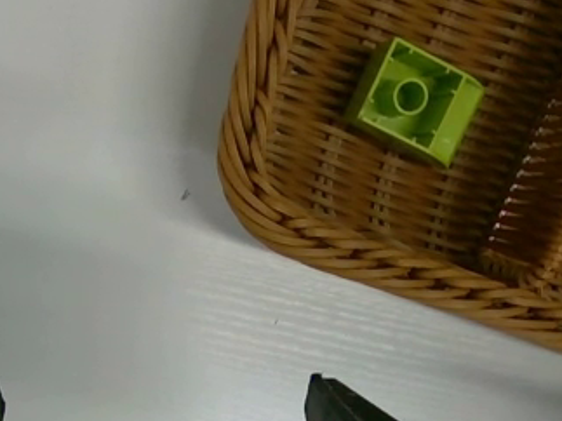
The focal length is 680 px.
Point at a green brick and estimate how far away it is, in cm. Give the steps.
Position in the image: (413, 98)
Edge pixels: (362, 74), (466, 127)
Size in pixels = sqrt((466 - 362)^2 + (127 - 74)^2) = 117 px
Physical size ≈ 4.5 cm
Depth = focal length * physical size / size in pixels = 680 * 4.5 / 117 = 26.2 cm
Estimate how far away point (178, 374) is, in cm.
30.1
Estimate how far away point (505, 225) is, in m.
0.27
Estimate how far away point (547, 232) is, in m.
0.24
